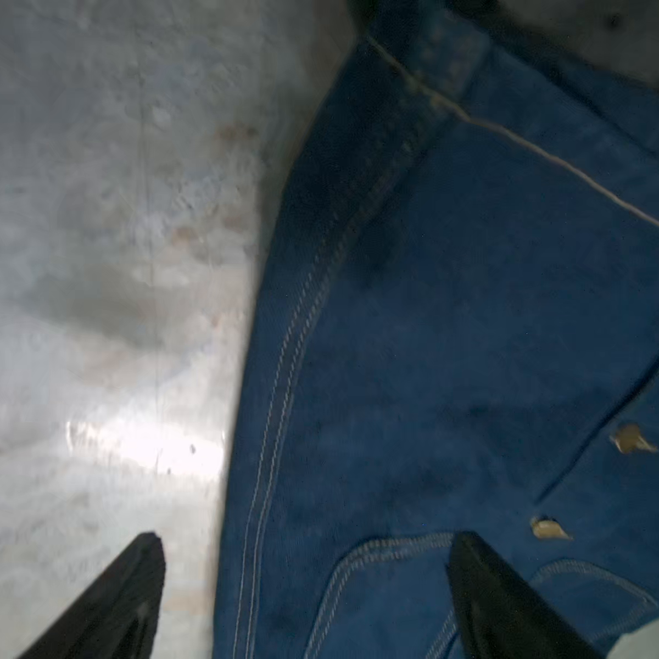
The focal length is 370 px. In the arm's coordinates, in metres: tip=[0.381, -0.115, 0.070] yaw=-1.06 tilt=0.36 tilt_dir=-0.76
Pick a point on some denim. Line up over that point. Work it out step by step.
Denim: pixel (534, 280)
Spot straight below the gripper: (257, 409)
Error right in the image ≈ 0.113 m
Error up in the image ≈ 0.044 m
Image right, in the arm's axes = (cos(yaw), sin(yaw)) = (cos(-1.06), sin(-1.06)) = (0.489, -0.872)
Image up, in the arm's axes = (-sin(yaw), cos(yaw)) = (0.872, 0.489)
Move = error right × image right + error up × image up = 0.113 × (0.489, -0.872) + 0.044 × (0.872, 0.489) = (0.094, -0.077) m
Goal = tip + move = (0.381, -0.115) + (0.094, -0.077) = (0.475, -0.192) m
Distance to move = √(0.094² + (-0.077)²) = 0.122 m
Lined up already (within 0.02 m)? 0.122 ≥ 0.02, so no
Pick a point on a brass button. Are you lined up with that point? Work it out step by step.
Brass button: pixel (629, 440)
Spot straight below the gripper: (257, 409)
Error right in the image ≈ 0.209 m
Error up in the image ≈ -0.052 m
Image right, in the arm's axes = (cos(yaw), sin(yaw)) = (cos(-1.06), sin(-1.06)) = (0.489, -0.872)
Image up, in the arm's axes = (-sin(yaw), cos(yaw)) = (0.872, 0.489)
Move = error right × image right + error up × image up = 0.209 × (0.489, -0.872) + (-0.052) × (0.872, 0.489) = (0.057, -0.208) m
Goal = tip + move = (0.381, -0.115) + (0.057, -0.208) = (0.438, -0.323) m
Distance to move = √(0.057² + (-0.208)²) = 0.216 m
Lined up (within 0.02 m)? 0.216 ≥ 0.02, so no
